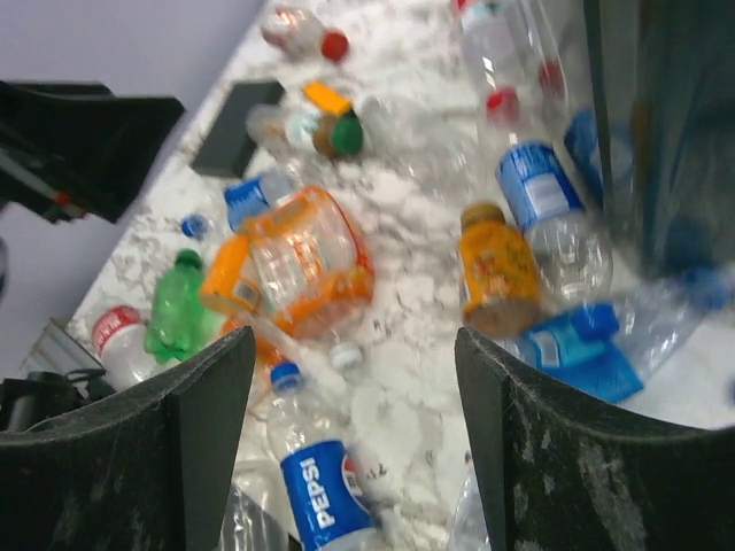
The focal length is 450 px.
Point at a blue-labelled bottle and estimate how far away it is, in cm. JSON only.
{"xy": [333, 517], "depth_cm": 34.4}
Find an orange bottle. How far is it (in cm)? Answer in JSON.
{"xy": [501, 284], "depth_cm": 34.6}
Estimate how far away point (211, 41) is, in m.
0.810
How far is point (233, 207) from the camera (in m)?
0.565
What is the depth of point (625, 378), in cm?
29.9
